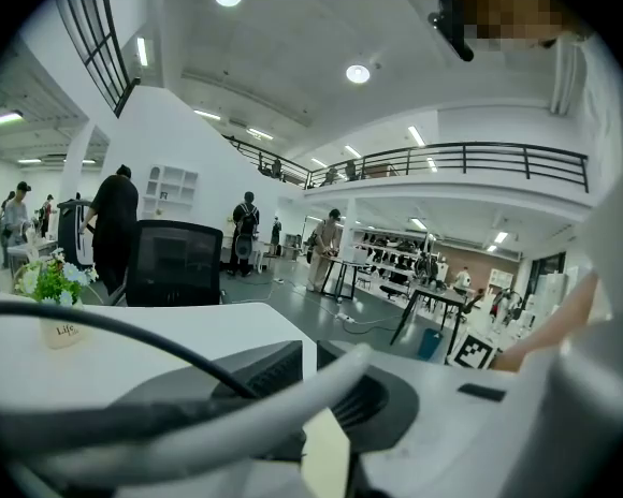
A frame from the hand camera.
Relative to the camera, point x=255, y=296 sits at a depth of 2.27 metres.
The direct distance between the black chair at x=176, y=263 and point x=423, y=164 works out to 5.01 metres.
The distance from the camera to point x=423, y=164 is 3.43 metres.
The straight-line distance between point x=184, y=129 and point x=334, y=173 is 4.77 metres.
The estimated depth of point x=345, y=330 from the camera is 1.88 metres.
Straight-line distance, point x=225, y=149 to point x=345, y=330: 4.06 metres.
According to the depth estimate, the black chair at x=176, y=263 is 0.68 metres from the camera.
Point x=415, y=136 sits 4.70 metres from the camera.
